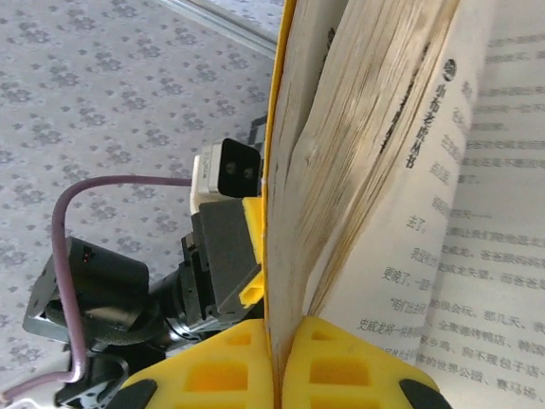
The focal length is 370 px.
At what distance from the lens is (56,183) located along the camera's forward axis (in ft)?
2.28

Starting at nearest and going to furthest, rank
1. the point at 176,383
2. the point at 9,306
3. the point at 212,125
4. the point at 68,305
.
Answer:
1. the point at 176,383
2. the point at 68,305
3. the point at 9,306
4. the point at 212,125

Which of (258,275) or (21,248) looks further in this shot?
(21,248)

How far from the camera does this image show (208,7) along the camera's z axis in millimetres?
787

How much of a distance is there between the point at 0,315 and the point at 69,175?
0.28 m

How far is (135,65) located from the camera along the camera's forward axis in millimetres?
750

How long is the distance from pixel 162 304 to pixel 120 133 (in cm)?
58.5

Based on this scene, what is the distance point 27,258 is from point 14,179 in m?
0.15

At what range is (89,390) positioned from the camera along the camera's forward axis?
238 mm

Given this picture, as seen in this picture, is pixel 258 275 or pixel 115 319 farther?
pixel 115 319

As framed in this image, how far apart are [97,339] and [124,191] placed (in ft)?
1.86

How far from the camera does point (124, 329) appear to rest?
243mm

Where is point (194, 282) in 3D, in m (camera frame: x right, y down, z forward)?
(-0.041, 0.042, 0.198)

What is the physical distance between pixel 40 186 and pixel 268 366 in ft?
2.48

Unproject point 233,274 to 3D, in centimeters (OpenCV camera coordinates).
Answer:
(-1.8, 3.2, 17.1)

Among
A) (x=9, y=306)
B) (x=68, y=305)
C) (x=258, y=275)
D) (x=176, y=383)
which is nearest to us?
(x=176, y=383)

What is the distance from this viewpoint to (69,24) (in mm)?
691

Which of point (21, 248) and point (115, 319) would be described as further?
point (21, 248)

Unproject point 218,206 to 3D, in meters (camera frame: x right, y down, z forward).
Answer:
(-0.029, 0.001, 0.196)

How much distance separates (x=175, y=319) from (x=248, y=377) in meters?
0.19

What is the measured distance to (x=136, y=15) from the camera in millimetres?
745

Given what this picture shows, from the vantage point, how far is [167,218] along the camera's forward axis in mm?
800

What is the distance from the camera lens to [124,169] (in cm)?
75.3
